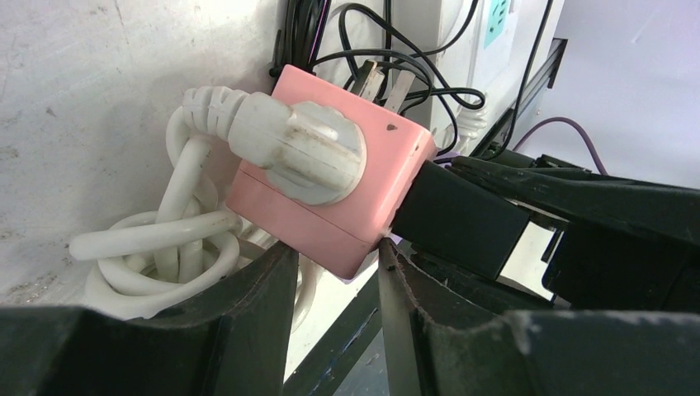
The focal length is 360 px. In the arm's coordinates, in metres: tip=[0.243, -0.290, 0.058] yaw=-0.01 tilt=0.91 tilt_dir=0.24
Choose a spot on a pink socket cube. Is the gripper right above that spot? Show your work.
Pink socket cube: at (333, 233)
Spot straight below the gripper: (255, 193)
Gap right in the picture ≈ -0.012 m (measured in the arm's xy plane; from this camera angle, the point appears right of the landing spot)
Gap up in the picture ≈ 0.022 m (measured in the arm's xy plane; from this camera angle, the point appears below the landing spot)
Picture right, in the arm's axes = (cos(yaw), sin(yaw)) = (cos(-0.01), sin(-0.01)) = (1.000, -0.010)
Picture up, in the arm's axes = (-sin(yaw), cos(yaw)) = (0.010, 1.000)
Move = gap right × picture right + gap up × picture up = -0.012 × (1.000, -0.010) + 0.022 × (0.010, 1.000) = (-0.012, 0.022) m
Target = tip + move = (0.243, -0.290) + (-0.012, 0.022) = (0.231, -0.268) m
Length of the move = √((-0.012)² + 0.022²) = 0.025 m
Lined up (within 0.02 m)? 0.025 ≥ 0.02, so no
